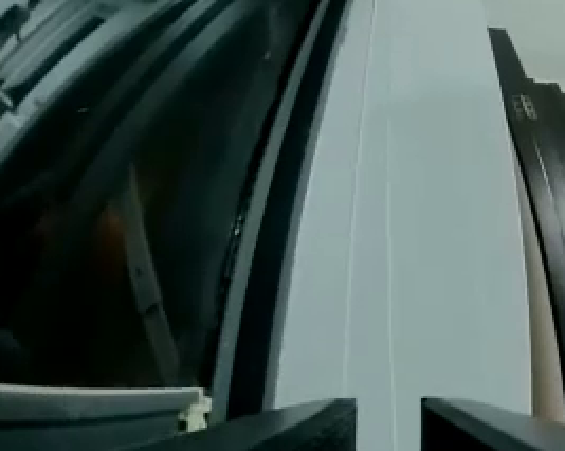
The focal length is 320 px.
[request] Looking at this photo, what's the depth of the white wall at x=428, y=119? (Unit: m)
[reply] Approximately 0.370 m.
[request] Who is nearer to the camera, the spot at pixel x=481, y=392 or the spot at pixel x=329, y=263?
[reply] The spot at pixel x=481, y=392.
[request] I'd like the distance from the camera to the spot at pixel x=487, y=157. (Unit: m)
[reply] Approximately 0.324 m.
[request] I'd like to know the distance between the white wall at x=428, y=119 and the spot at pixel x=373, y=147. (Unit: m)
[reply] Approximately 0.085 m.
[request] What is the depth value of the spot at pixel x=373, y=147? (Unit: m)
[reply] Approximately 0.374 m.
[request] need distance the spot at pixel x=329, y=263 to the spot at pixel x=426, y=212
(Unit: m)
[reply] Approximately 0.120 m.
